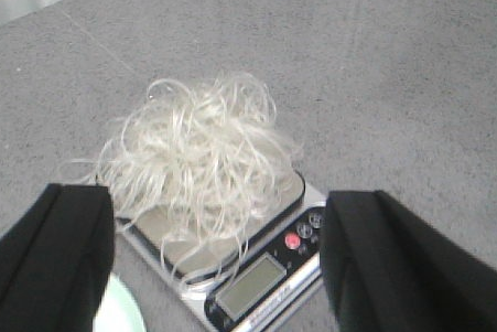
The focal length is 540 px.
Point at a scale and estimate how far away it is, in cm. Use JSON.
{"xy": [241, 301], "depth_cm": 39.0}
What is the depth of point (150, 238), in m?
0.412
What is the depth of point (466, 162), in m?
0.512
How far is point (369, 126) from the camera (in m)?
0.548
